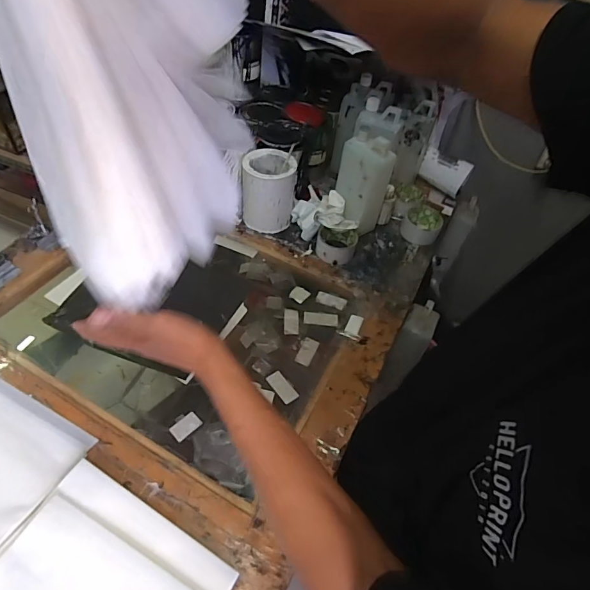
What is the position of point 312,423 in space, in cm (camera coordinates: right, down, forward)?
(2.7, 19.3, 62.7)

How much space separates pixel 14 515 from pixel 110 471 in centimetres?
11.1

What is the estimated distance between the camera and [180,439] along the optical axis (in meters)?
0.590

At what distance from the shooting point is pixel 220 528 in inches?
20.66

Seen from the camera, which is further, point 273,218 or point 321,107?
point 321,107

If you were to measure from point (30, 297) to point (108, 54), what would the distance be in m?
0.613

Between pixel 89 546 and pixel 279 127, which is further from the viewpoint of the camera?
pixel 279 127

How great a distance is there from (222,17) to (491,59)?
210 mm

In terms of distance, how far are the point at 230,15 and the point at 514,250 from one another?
3.992 feet

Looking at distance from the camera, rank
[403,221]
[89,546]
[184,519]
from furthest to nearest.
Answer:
1. [403,221]
2. [184,519]
3. [89,546]

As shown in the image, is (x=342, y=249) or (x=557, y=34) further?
(x=342, y=249)

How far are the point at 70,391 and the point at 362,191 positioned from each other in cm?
63.3

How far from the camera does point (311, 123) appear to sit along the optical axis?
3.076 feet

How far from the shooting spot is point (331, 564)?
0.317 m

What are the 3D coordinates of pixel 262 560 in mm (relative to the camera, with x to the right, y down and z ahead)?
(-39, 325, 509)

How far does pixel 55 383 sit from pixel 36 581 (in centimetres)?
26.7

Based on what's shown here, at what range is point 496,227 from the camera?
49.46 inches

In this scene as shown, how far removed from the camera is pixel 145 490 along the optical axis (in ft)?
1.794

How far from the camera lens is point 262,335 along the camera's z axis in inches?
28.66

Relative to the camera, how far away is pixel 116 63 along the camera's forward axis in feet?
0.844

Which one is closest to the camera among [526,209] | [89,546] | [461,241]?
[89,546]

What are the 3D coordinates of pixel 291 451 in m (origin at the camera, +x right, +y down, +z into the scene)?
(-0.003, 0.142, 0.378)

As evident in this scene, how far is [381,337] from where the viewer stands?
744 mm
